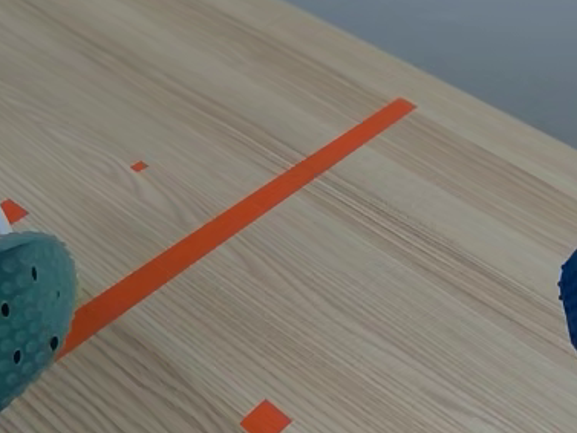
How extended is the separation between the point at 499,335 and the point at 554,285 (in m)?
0.07

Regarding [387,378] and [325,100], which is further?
[325,100]

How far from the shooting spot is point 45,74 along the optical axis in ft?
1.70

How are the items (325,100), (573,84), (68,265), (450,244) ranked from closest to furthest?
1. (68,265)
2. (450,244)
3. (325,100)
4. (573,84)

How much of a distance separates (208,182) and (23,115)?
151 millimetres

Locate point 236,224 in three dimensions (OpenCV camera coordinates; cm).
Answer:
(-3.4, 0.6, 41.4)

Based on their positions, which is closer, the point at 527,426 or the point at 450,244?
the point at 527,426

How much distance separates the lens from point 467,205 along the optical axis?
0.45m

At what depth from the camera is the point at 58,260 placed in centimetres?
11.1

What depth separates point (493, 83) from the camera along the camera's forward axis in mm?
1065

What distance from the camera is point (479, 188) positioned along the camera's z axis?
47.1 centimetres

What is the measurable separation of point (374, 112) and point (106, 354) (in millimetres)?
312

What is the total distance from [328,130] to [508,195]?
6.22 inches

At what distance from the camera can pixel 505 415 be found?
1.063 feet

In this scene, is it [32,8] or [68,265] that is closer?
[68,265]

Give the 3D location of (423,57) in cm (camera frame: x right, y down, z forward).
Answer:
(23.5, -27.8, 103.6)

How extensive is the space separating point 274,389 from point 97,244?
149 mm

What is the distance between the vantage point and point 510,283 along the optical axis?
0.40 m

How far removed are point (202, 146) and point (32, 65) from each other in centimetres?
16.8

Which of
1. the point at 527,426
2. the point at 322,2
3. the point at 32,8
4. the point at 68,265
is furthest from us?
the point at 322,2

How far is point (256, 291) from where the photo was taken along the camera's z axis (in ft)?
1.23

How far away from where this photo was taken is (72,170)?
437mm

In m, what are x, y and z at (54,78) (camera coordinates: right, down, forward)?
(-0.186, -0.110, 0.515)
